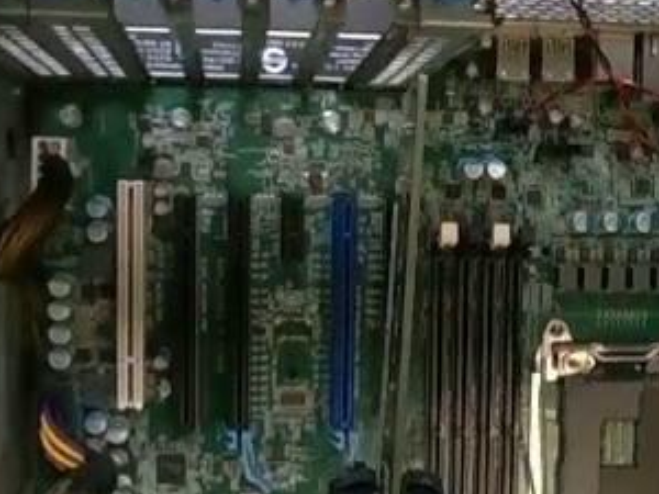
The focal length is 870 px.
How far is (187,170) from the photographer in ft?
1.10

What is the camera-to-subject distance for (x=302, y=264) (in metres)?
0.34

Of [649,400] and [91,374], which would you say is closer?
[91,374]

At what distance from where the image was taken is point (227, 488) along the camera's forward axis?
0.34 metres

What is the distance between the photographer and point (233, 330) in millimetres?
335

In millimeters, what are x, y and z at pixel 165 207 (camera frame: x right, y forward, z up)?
(-61, 323, 15)

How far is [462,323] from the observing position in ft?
1.14

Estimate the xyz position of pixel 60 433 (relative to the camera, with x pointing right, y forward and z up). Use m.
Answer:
(-0.093, 0.297, -0.065)

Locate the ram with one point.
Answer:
(403,295)

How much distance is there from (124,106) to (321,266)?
3.87 inches

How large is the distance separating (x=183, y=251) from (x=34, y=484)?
0.356 feet

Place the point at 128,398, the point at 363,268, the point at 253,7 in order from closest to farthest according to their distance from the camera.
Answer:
1. the point at 253,7
2. the point at 128,398
3. the point at 363,268

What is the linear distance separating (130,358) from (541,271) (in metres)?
0.17

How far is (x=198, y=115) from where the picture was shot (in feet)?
1.10

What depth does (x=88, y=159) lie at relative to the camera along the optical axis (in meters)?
0.33

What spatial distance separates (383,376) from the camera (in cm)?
34.3

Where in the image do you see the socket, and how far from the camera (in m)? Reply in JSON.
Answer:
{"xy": [620, 438], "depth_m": 0.356}

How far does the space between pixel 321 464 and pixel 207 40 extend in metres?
0.17
